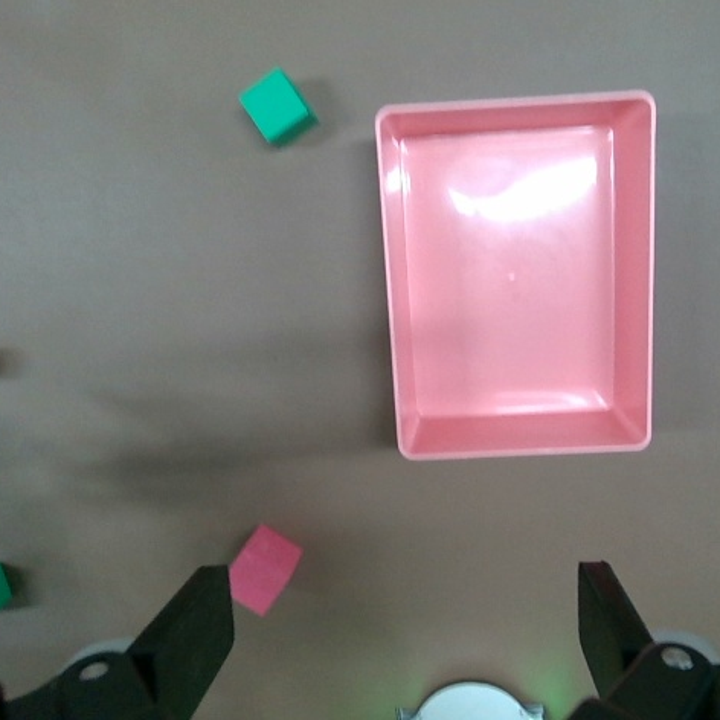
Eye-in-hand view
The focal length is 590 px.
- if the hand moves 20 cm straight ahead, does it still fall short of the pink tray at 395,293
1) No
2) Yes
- 2
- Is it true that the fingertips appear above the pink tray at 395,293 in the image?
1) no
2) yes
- 1
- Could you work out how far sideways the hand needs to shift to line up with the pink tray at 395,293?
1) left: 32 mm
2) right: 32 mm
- 1
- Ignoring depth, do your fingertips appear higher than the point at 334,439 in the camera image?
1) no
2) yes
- 1
